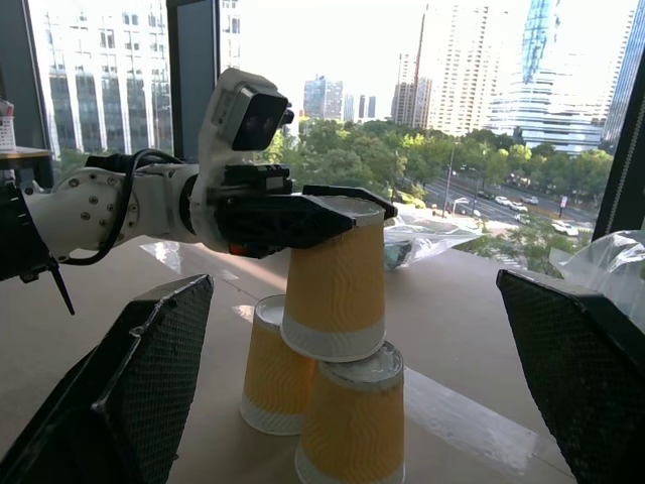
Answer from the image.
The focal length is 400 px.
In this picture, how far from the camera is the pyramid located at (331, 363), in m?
It's about 0.243 m away.
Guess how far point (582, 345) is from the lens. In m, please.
Looks like 0.069 m.
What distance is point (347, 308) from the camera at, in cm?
Somewhere near 23.3 cm.
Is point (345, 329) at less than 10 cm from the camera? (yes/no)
No
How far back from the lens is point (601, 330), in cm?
Approximately 6.5 cm.
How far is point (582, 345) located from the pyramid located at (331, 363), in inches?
roughly 7.3 in
